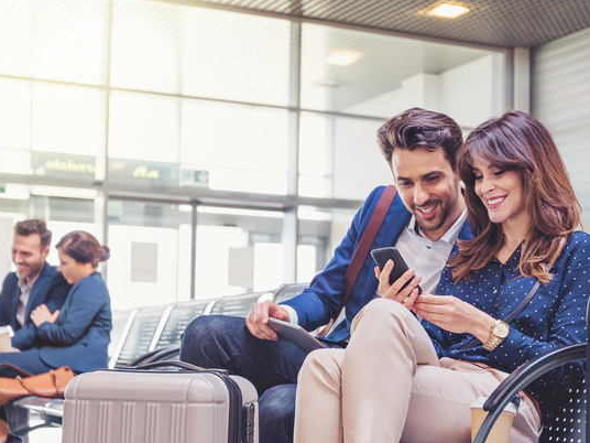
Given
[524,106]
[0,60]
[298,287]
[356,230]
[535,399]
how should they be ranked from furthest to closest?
[524,106]
[0,60]
[298,287]
[356,230]
[535,399]

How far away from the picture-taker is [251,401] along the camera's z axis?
2163 mm

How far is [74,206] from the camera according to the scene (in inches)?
411

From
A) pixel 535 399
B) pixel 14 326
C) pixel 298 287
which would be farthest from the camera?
pixel 14 326

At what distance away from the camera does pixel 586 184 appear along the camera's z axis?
11546mm

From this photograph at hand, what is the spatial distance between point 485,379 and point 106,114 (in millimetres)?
8600

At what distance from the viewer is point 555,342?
2.35m

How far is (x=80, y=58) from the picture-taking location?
10.4 meters

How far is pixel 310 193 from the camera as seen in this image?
11.2 metres

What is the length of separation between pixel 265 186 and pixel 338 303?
8.16 meters

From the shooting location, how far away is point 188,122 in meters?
10.8

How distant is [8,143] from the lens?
10.2m

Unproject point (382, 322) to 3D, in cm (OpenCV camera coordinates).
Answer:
(17, 20, 213)

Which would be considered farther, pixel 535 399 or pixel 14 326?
pixel 14 326

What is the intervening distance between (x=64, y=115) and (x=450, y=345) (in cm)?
826

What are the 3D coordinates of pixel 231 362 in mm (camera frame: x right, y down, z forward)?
(-159, 354, 2759)

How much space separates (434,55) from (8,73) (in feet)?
14.7

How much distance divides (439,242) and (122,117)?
8.03 m

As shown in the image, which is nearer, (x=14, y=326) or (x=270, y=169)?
(x=14, y=326)

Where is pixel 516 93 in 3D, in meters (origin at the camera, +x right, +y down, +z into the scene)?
(2.48, -1.43, 12.22)

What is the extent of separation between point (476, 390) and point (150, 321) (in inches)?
190

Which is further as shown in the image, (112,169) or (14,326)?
(112,169)

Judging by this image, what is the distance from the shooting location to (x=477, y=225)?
105 inches
